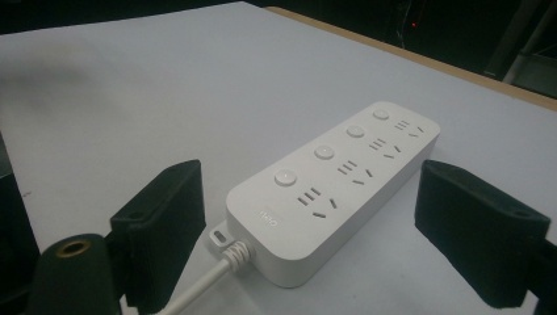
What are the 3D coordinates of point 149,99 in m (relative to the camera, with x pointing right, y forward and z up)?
(-0.149, 0.329, 0.067)

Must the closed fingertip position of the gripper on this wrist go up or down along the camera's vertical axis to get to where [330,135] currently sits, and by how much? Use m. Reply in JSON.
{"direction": "up", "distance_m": 0.024}

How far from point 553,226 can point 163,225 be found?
28.7 centimetres

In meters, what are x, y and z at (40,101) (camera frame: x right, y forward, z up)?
(-0.262, 0.311, 0.061)

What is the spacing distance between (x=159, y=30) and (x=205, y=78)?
21.8 cm

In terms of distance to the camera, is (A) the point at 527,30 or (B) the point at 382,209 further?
(A) the point at 527,30

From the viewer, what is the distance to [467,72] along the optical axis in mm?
475

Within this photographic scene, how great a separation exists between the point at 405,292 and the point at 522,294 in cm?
11.8

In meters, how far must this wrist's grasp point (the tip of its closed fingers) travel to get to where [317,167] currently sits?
0.097

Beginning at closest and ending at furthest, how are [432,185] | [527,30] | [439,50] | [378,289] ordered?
[432,185]
[378,289]
[527,30]
[439,50]

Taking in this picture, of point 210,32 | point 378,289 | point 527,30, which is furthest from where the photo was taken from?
point 527,30

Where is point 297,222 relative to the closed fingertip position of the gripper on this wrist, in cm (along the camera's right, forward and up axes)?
(0.3, 5.7, -3.2)

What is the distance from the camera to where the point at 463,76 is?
0.458 meters

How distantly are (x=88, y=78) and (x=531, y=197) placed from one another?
490 mm

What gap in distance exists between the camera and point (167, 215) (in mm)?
72

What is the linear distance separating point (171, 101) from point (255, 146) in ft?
0.414

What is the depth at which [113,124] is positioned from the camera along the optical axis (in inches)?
11.32

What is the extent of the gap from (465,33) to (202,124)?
72.96 inches

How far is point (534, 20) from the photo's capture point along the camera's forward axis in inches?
52.37

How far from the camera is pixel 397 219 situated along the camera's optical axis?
21.5cm

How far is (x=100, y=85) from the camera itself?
1.132 ft

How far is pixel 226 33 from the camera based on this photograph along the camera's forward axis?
1.718 feet

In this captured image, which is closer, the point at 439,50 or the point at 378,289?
the point at 378,289

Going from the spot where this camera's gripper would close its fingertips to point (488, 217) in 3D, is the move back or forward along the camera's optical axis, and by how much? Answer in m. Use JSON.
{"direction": "back", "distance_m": 0.042}

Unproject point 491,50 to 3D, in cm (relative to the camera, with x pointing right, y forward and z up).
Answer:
(112.5, 149.0, 56.2)

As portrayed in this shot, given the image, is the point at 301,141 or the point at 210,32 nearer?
the point at 301,141

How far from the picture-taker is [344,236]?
184mm
